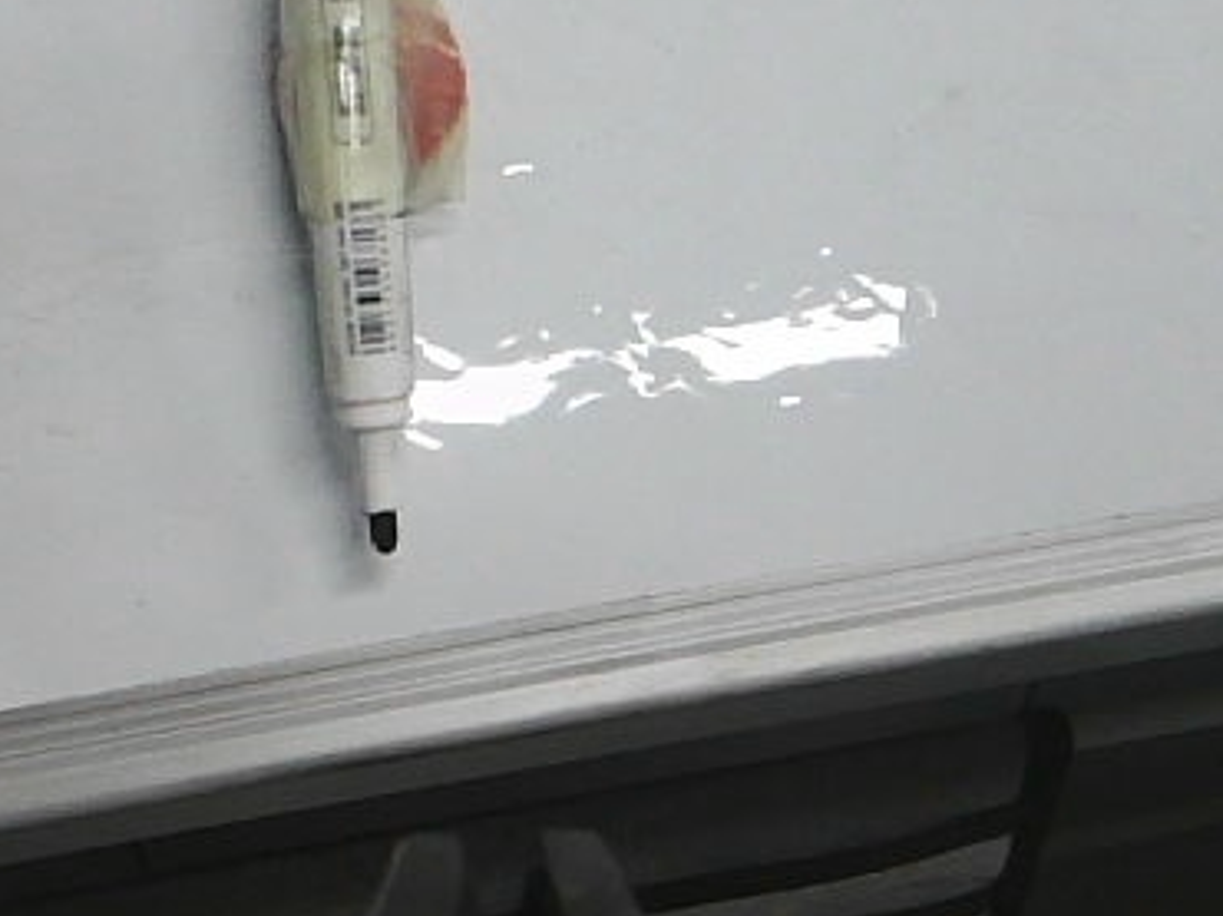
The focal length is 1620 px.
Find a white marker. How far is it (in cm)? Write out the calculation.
Pixel: (338, 8)
Endpoints: (291, 160), (403, 150)
Apparent size = sqrt((403 - 291)**2 + (160 - 150)**2) = 112 px
Actual size ~ 1.7 cm
Distance = focal length * actual size / apparent size = 1620 * 1.7 / 112 = 24.6 cm
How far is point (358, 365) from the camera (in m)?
0.25
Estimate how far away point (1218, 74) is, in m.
0.29
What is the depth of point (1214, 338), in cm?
29.4
